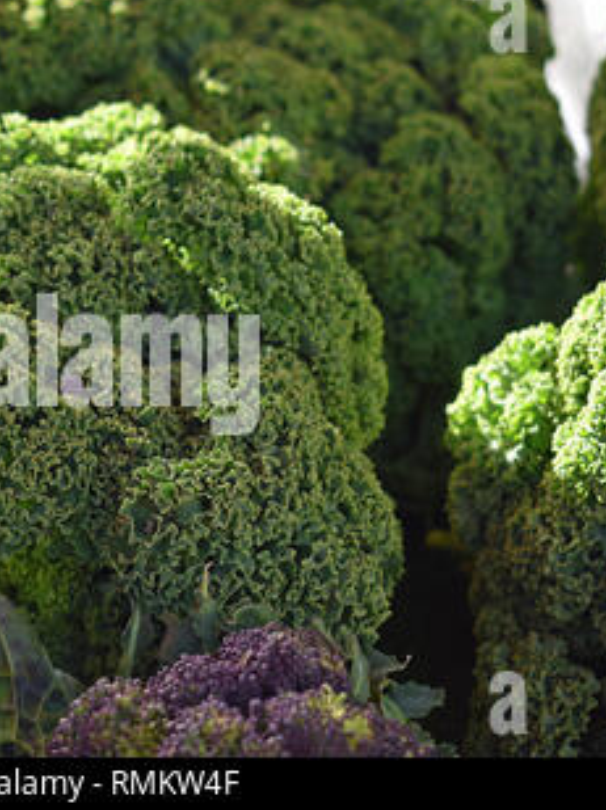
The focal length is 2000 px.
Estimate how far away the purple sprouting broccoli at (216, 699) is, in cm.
74.6
